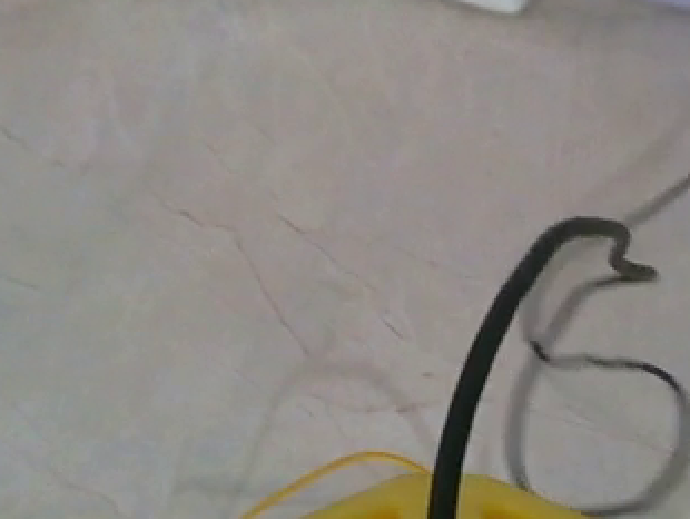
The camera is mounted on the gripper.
Prompt: From where this photo was taken, how far away is the point at (659,172)? Tell me briefly.
Response: Somewhere near 0.247 meters.

Prompt: What's the distance to the point at (152,491) from the camera position? Tell me briefly.
Response: The point at (152,491) sits about 0.257 meters away.

Prompt: Estimate the camera's range to the point at (506,234). Tell me briefly.
Response: Roughly 0.256 meters.

Prompt: depth of the point at (586,112)
Tell me briefly.
Response: Maybe 0.268 meters.

